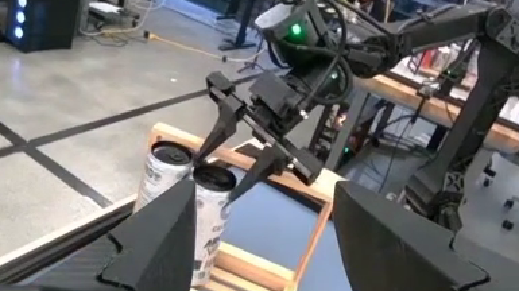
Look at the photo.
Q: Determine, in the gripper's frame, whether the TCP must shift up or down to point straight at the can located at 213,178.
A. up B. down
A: B
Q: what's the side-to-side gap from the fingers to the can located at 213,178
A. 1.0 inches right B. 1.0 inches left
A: B
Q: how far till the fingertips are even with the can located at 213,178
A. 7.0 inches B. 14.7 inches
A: B
